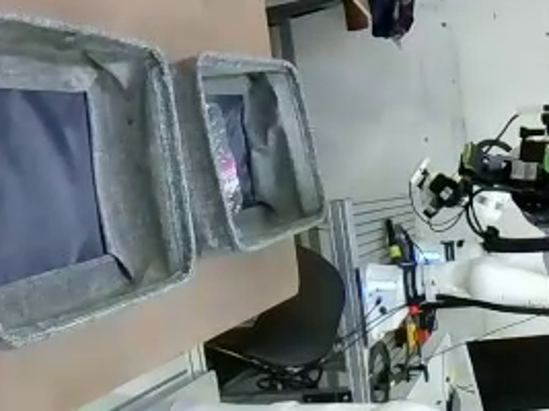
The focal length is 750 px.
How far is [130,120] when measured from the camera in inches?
27.54

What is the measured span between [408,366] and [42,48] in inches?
78.24

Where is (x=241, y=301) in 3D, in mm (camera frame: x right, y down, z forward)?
(-43, 123, 961)

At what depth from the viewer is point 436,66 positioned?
3544 mm

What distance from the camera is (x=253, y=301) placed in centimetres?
98.9

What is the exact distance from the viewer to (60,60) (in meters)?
0.630

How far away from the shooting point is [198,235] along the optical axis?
785 mm

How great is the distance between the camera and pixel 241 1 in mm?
1080

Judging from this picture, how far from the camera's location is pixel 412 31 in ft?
11.725

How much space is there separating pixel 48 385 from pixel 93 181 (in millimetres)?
194

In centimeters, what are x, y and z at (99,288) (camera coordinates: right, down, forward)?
(-15.8, 7.3, 65.9)

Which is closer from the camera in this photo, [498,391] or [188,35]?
[188,35]

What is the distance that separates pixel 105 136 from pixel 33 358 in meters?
0.224

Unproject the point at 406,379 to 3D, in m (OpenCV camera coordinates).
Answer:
(0.429, 0.556, 2.342)

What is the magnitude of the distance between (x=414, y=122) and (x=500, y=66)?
0.505 m

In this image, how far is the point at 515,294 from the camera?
1945mm

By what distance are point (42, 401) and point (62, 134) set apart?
0.763 ft

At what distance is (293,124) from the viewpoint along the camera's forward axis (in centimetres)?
101.0

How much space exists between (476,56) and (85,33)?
315.9 cm
